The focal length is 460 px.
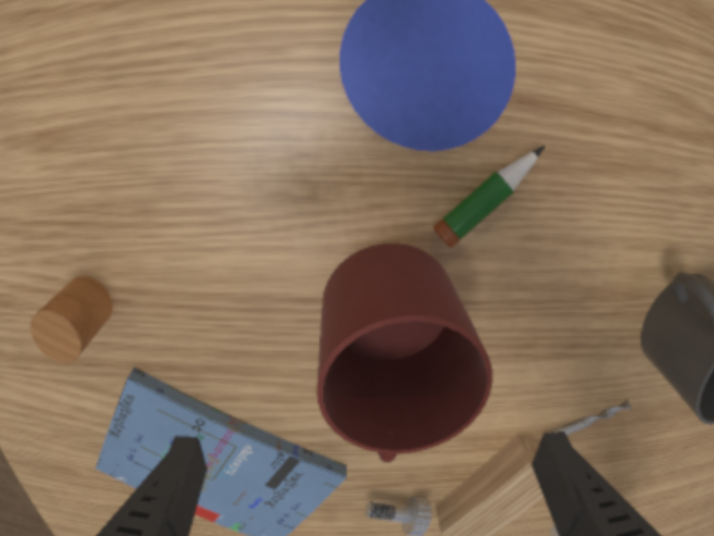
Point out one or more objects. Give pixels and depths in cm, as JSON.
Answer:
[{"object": "book", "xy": [237, 452], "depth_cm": 34.1}, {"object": "bolt", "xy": [410, 514], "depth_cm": 37.1}, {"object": "cylinder", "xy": [72, 320], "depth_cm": 24.8}, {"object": "mug", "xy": [399, 364], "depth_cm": 31.5}, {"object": "coaster", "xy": [428, 63], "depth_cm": 24.2}, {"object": "block", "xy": [492, 494], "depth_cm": 34.7}]

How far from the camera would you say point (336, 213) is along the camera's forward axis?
11.06 inches

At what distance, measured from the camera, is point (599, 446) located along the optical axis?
0.383 metres

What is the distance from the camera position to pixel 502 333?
0.322 m

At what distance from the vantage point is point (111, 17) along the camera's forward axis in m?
0.222

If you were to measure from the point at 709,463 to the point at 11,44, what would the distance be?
81.4 centimetres

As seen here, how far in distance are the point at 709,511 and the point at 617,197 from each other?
1.903ft

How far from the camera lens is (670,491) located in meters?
0.435

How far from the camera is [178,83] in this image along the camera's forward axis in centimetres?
24.3

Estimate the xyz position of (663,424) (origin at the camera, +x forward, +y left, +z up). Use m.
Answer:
(0.380, -0.319, -0.159)

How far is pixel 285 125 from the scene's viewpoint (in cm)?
25.8

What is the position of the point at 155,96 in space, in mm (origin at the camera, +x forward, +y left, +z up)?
(245, 121, 105)

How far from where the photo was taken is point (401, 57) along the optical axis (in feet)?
0.789
